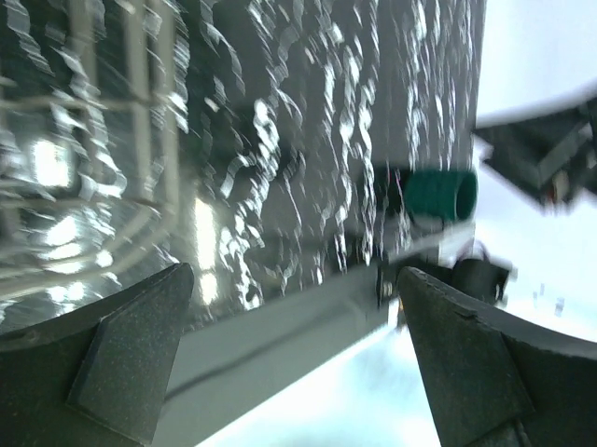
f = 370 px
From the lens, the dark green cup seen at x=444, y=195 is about 545 mm away.
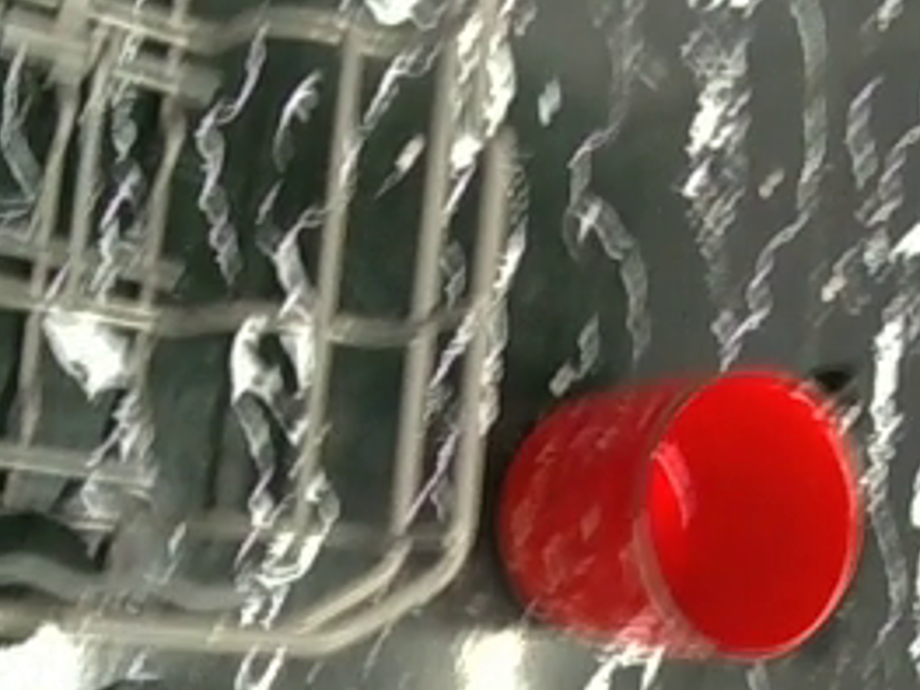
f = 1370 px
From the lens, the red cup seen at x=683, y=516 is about 489 mm away.
